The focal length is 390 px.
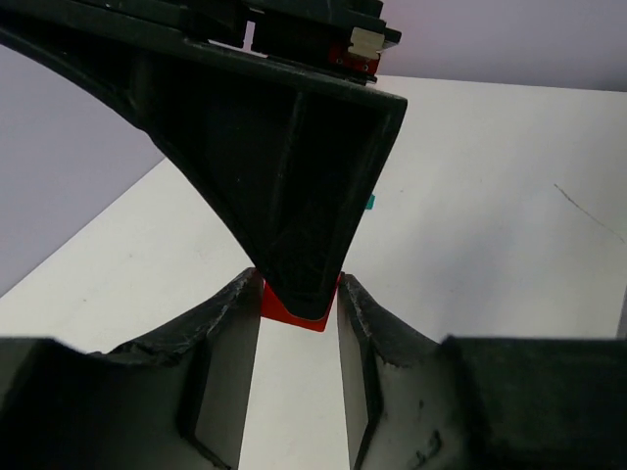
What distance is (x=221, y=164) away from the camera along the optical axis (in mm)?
107

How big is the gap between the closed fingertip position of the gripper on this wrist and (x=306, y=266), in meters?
0.031

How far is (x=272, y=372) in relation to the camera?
376 mm

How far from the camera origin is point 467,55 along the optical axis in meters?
0.639

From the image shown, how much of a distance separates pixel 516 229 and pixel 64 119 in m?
0.622

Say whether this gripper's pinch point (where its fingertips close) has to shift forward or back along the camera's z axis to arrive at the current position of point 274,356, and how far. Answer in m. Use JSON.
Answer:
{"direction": "forward", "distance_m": 0.237}

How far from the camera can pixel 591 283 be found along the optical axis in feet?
1.179

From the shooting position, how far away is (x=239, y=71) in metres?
0.089

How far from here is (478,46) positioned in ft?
2.033

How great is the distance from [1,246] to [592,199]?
76.1cm

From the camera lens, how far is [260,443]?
33.3cm

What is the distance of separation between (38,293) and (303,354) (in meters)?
0.409

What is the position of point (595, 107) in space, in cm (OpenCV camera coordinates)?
(38.6, -18.0, 52.2)

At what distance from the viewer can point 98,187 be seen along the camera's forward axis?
2.046 ft

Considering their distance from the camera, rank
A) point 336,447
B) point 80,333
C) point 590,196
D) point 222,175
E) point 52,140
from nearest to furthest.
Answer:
point 222,175 → point 336,447 → point 590,196 → point 80,333 → point 52,140

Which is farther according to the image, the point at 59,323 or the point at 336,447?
the point at 59,323

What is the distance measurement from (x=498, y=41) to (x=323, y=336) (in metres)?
0.537

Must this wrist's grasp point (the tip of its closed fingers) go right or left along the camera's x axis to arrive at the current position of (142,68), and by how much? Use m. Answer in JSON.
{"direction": "left", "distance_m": 0.034}

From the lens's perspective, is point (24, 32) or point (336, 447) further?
point (336, 447)

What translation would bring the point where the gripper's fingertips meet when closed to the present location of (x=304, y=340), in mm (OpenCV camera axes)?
(-3, 87, 242)

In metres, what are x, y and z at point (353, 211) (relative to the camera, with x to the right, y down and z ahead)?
(0.011, -0.008, 0.109)

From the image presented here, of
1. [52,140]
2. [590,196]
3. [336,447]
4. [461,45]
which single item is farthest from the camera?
[461,45]

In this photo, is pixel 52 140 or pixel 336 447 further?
pixel 52 140

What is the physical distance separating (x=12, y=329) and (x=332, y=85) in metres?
0.592

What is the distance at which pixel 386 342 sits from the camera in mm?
81

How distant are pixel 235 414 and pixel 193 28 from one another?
0.099 m

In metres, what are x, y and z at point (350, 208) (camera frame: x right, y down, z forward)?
(0.010, -0.009, 0.109)
